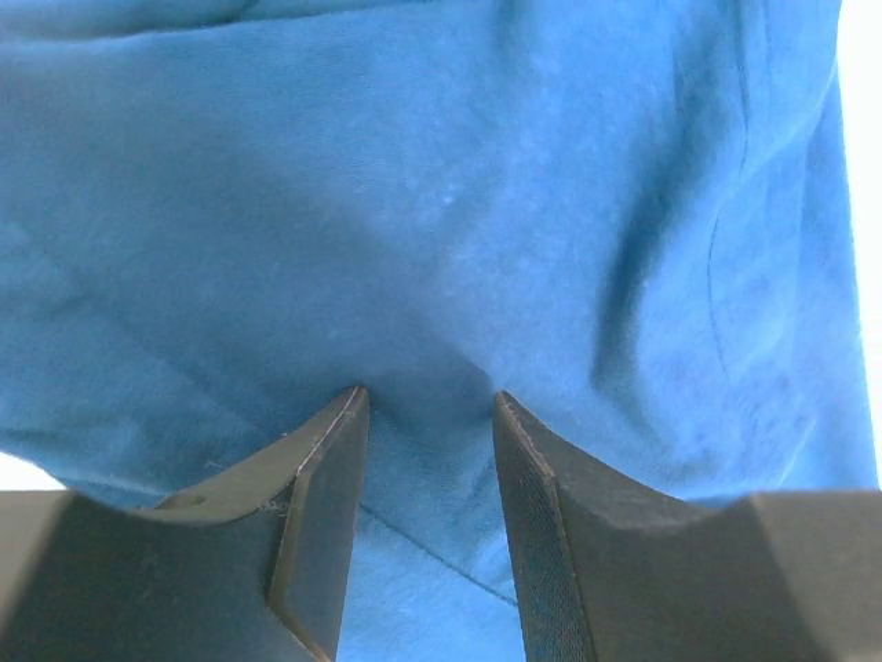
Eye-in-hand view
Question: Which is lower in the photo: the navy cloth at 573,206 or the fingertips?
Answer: the fingertips

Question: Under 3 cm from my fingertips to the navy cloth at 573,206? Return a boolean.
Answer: false

